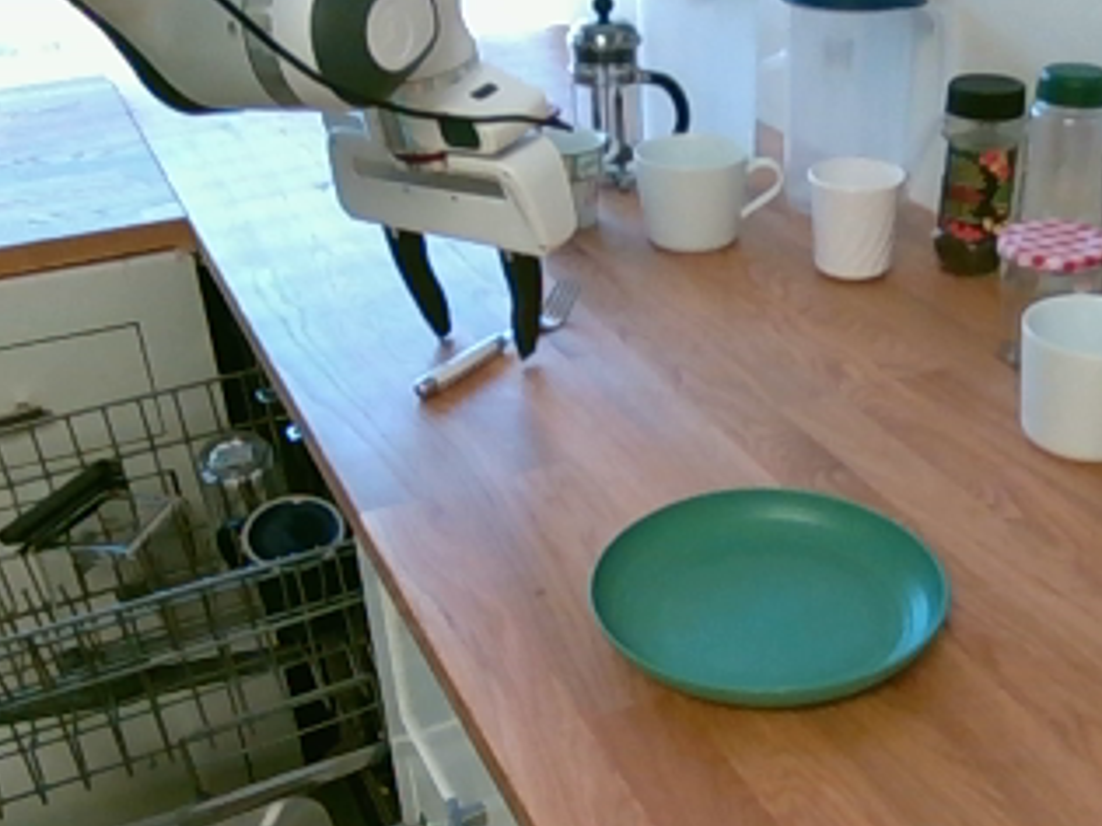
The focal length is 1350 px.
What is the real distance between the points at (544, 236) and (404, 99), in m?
0.124
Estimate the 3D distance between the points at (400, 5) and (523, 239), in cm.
17.8
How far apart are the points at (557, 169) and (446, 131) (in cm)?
7.8
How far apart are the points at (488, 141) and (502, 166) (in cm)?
2.1
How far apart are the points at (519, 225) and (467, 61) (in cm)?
11.1
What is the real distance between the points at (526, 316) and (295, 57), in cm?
26.5
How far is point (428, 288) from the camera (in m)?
1.032
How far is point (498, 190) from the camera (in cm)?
91.8
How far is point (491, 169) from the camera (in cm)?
89.3
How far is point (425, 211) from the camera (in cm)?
96.8
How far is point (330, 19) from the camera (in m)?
0.766
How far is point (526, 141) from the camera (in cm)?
90.3
